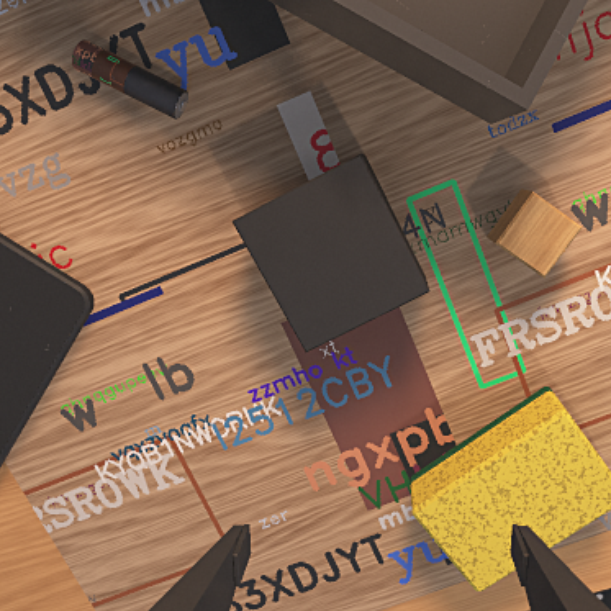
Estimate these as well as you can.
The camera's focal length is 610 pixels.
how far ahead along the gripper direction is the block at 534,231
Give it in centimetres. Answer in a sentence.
For the fingertips to be even with the block at 534,231, the arm must advance 12.8 centimetres.

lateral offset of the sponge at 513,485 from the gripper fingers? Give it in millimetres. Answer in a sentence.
The lateral move that lines the hand up with the sponge at 513,485 is 65 millimetres to the right.

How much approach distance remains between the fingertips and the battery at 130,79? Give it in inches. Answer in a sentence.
Moving straight along its axis, the tool tip reaches the level of the battery at 130,79 after 5.7 inches.

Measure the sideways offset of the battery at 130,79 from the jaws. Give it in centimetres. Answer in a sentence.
The left/right gap between the gripper fingers and the battery at 130,79 measures 11.4 centimetres to the left.

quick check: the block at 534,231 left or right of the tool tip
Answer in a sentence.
Horizontally, the block at 534,231 is offset from the gripper to the right.

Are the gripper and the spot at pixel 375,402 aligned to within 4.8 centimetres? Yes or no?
yes

